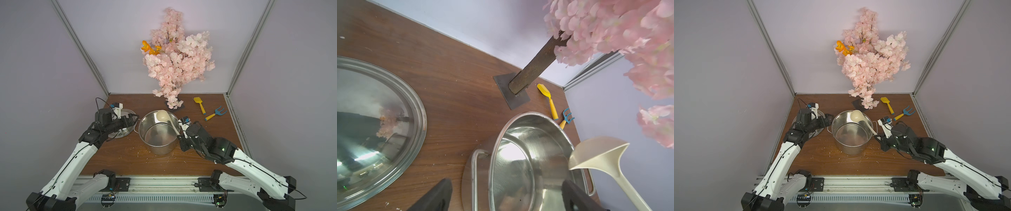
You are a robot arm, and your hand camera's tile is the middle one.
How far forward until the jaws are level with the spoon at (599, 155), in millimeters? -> 77 millimeters
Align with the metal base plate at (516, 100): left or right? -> right
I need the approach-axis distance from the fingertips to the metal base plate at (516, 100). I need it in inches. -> 16.0 inches
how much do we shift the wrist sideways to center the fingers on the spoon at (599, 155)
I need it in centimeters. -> 15.2 centimeters to the right
